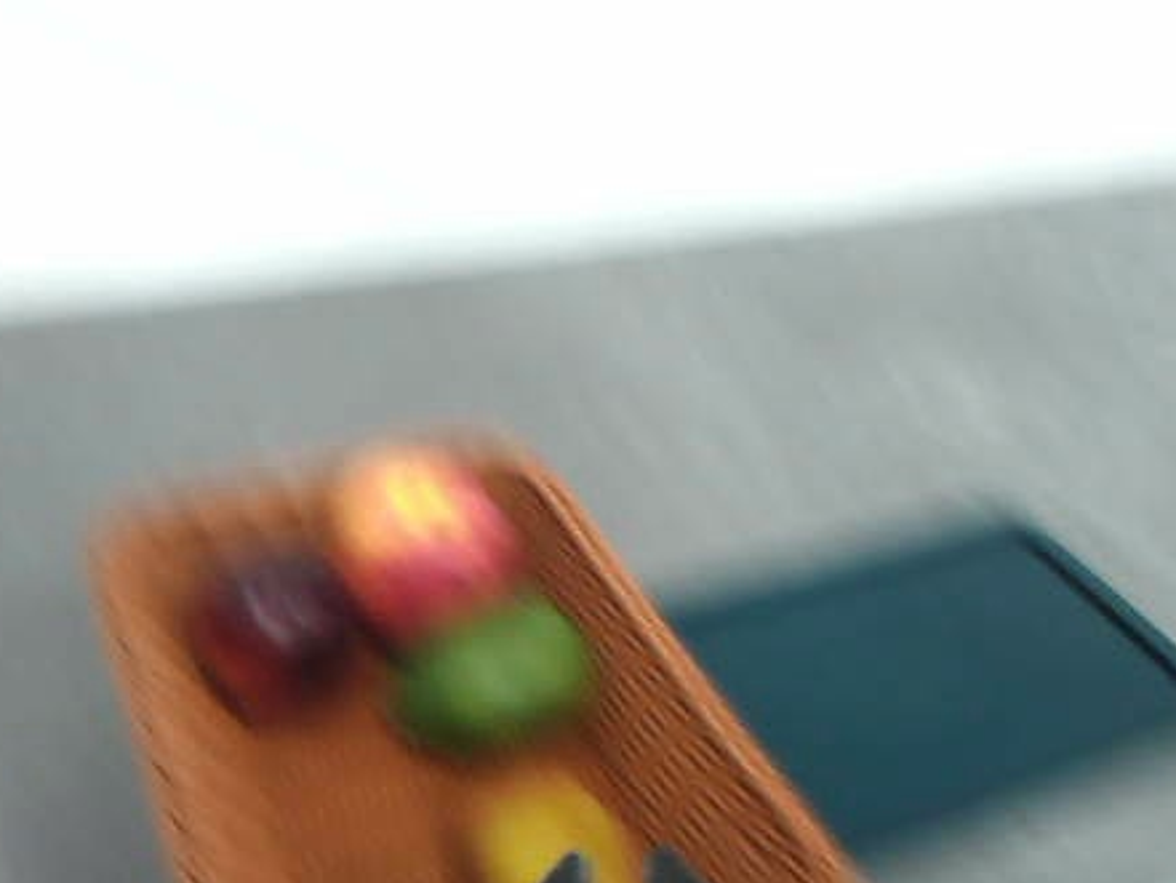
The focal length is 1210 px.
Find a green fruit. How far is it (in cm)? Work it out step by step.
Pixel: (508, 673)
Endpoints: (405, 725), (583, 636)
Apparent size = √((583 − 405)² + (725 − 636)²) = 199 px
Real size ≈ 7.7 cm
Depth = focal length × real size / apparent size = 1210 × 7.7 / 199 = 46.8 cm
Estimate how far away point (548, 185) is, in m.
0.821
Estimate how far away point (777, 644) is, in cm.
56.7
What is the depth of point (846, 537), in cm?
64.1
